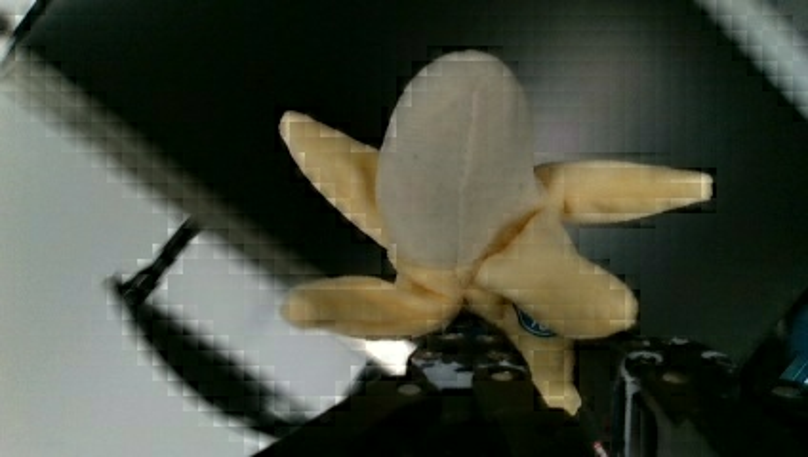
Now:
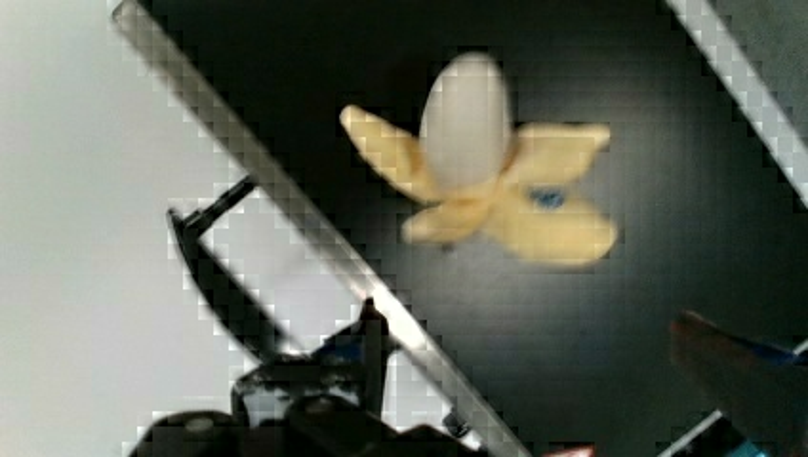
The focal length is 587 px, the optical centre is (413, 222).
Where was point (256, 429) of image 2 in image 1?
on the gripper
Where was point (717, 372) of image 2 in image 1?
on the gripper
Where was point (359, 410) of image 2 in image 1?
on the gripper
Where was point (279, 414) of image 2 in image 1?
on the gripper
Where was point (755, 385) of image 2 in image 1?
on the gripper
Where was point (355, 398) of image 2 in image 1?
on the gripper
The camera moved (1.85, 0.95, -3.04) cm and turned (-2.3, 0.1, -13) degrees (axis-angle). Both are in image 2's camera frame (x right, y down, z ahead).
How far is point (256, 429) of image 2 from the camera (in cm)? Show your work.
In image 1: it moves with the camera, so can't triangulate
Estimated depth: about 10.4 cm
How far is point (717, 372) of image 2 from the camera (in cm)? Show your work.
In image 1: it moves with the camera, so can't triangulate
Estimated depth: about 14.6 cm
